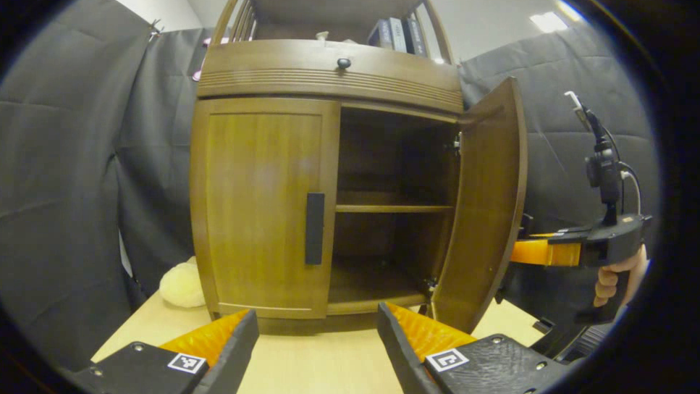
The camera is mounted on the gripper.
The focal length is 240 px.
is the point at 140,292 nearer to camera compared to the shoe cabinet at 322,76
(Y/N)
N
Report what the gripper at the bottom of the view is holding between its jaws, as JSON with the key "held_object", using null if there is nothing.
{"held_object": null}
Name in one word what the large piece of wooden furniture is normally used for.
Storage
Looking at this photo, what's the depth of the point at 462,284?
43.0 cm
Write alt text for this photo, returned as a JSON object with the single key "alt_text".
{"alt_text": "Fisheye view of a brown wooden cabinet with its right door open, showing empty shelves, with black and orange gripper jaws in the foreground."}
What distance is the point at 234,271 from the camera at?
42.0 cm
